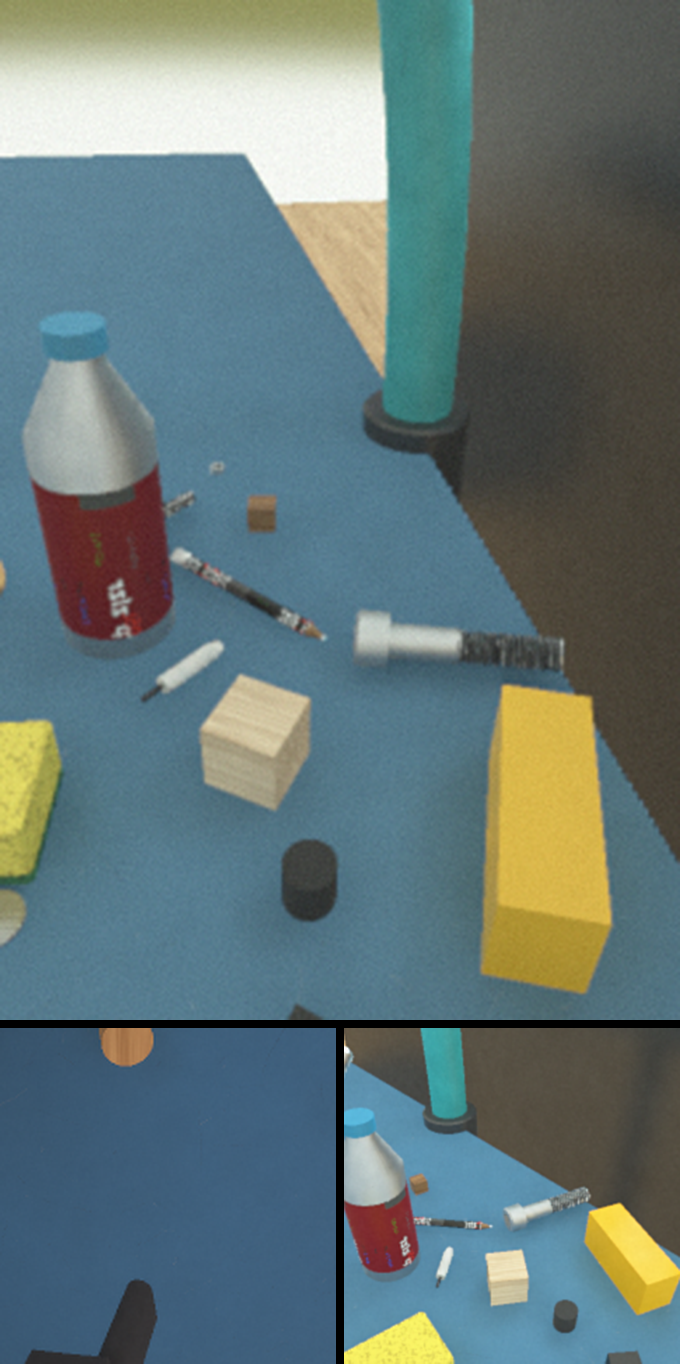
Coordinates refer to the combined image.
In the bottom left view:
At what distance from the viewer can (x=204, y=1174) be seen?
35.9cm

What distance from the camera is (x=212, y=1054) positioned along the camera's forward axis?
0.302 metres

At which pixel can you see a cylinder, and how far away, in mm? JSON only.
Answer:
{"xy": [125, 1035], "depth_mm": 258}

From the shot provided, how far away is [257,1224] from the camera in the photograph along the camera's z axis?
1.314 feet

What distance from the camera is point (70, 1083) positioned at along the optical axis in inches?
11.66

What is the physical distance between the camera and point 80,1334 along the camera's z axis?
436mm
